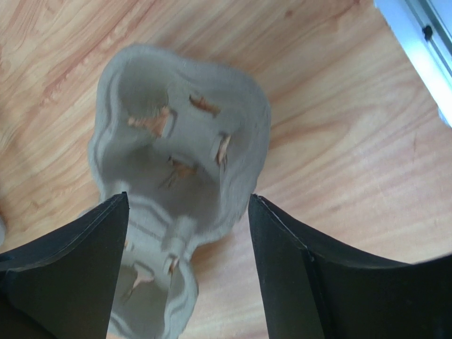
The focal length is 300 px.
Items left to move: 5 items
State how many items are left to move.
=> There are 5 items left to move.
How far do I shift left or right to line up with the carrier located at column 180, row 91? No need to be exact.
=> Left 4 mm.
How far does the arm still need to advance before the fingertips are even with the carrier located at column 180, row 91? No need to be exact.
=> About 79 mm.
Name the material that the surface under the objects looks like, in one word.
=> Wood
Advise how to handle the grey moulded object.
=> Grip it gently by a raised edge so that its thin walls don't get crushed.
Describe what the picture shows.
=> A grey moulded holder with hollows and slots lies on a wood-grain surface between two dark gripper fingers, with part of a pale blue and white object at the upper right.
